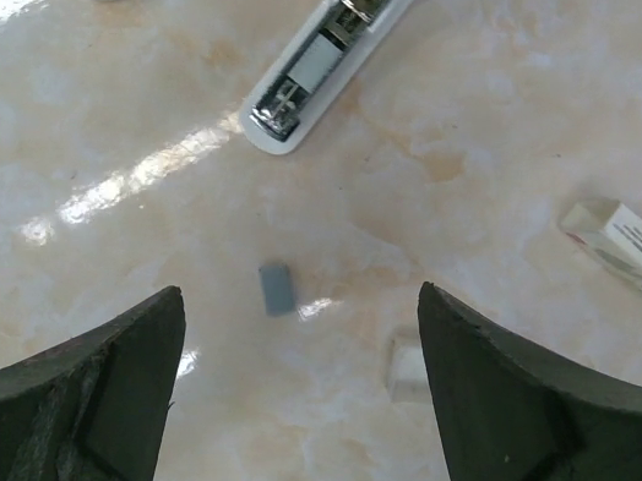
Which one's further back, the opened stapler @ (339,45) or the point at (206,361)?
point at (206,361)
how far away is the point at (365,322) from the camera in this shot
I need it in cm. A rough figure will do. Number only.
23
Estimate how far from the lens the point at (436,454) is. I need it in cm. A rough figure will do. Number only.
25
